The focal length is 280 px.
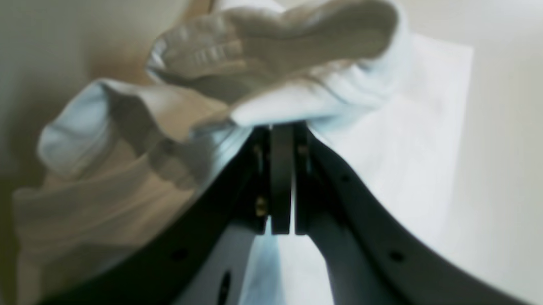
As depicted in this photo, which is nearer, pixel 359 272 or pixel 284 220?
pixel 359 272

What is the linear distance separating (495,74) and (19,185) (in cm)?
38.8

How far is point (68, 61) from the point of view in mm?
198

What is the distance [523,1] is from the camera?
0.274 m

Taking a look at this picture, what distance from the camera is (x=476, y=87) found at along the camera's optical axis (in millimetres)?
247

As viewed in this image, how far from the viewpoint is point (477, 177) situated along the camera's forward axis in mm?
233

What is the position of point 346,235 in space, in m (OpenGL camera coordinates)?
(0.018, -0.020, -0.066)

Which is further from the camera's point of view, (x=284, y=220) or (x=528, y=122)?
(x=528, y=122)

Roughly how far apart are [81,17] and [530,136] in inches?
15.37

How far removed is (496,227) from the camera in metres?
0.229

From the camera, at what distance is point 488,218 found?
0.750 feet

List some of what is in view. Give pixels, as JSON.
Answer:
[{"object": "shirt", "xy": [312, 101]}]

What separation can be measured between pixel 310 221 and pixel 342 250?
2.5cm

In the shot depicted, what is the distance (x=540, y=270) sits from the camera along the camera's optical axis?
22.9cm

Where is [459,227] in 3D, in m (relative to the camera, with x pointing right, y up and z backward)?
(0.158, -0.063, -0.223)

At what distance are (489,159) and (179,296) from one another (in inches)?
11.20

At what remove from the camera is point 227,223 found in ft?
0.219
